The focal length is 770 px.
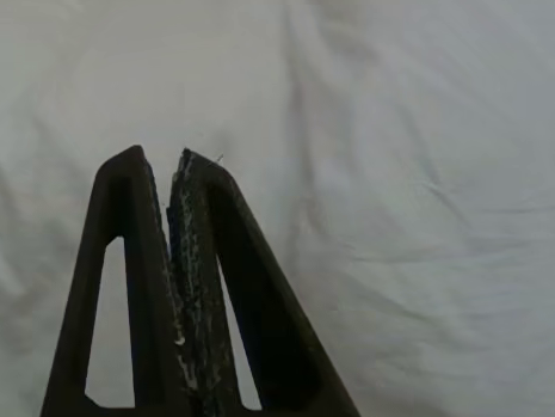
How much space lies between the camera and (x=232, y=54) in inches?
18.77

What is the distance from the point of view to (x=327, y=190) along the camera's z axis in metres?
0.40

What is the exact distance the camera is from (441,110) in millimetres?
408

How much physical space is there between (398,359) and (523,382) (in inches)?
2.16

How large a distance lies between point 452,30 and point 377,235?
0.12 metres

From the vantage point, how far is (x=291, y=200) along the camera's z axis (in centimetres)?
42.7

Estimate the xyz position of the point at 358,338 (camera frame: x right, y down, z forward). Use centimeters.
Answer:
(3.7, 6.4, 39.5)

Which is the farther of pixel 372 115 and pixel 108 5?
pixel 108 5

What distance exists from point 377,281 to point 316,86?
0.11m

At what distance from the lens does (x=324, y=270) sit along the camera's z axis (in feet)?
1.31

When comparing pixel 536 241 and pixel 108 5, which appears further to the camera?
pixel 108 5

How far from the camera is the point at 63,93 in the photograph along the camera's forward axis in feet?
1.44

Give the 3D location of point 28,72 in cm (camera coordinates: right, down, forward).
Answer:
(-15.1, -8.3, 44.9)

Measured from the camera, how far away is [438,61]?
1.370ft

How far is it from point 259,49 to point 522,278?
7.84 inches

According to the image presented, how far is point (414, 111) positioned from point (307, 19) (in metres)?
0.12

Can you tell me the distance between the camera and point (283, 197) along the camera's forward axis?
0.43m

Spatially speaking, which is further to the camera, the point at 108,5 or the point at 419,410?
the point at 108,5

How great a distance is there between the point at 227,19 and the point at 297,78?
0.280ft

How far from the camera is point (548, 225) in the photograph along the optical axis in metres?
0.40

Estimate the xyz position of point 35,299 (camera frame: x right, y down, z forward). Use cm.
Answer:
(-13.7, 5.2, 42.2)
